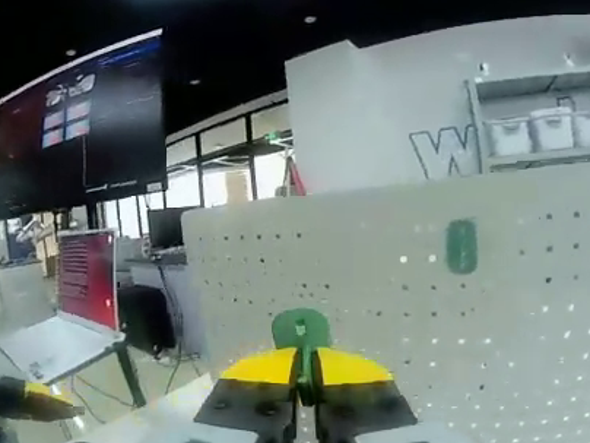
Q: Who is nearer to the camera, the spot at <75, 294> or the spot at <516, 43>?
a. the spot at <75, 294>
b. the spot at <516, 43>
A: a
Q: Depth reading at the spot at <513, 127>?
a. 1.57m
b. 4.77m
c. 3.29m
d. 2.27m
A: a
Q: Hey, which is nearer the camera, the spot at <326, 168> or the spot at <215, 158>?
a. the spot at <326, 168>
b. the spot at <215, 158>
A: a
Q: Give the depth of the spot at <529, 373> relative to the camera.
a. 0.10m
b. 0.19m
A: b
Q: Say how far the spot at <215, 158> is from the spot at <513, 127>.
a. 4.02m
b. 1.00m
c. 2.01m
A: a
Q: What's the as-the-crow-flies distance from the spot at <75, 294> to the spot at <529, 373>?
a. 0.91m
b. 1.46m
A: a
